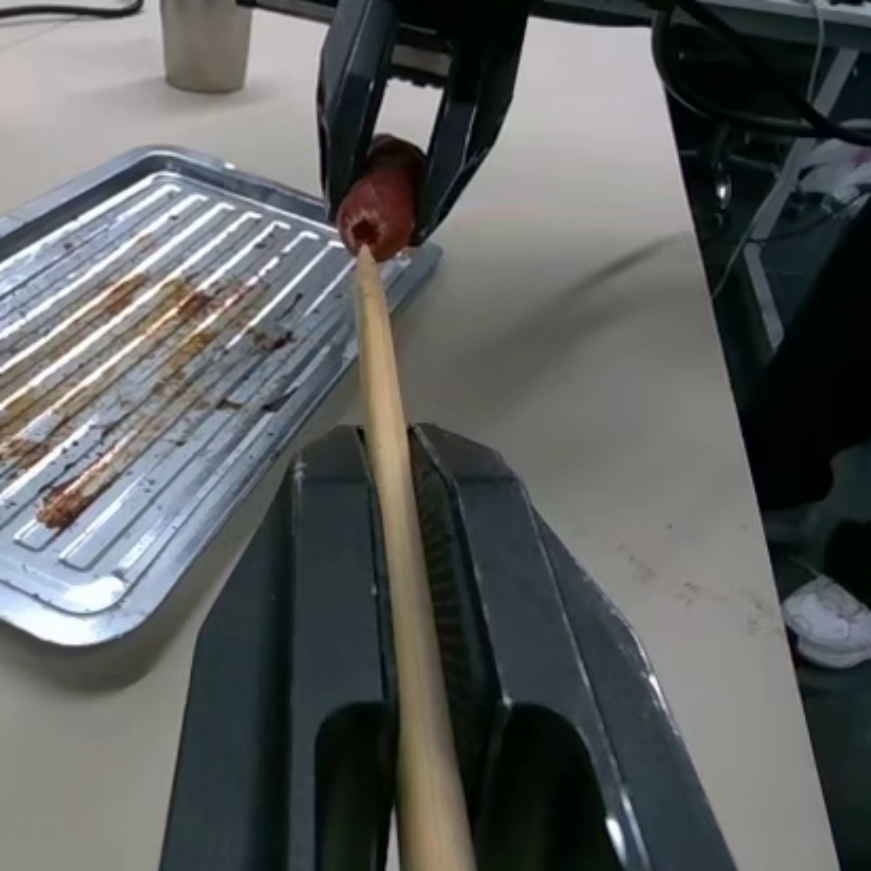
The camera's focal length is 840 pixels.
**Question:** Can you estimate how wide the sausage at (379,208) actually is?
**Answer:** 1.6 cm

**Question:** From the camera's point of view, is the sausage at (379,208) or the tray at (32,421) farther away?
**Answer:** the tray

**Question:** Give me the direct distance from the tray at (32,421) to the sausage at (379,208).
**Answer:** 11.2 cm

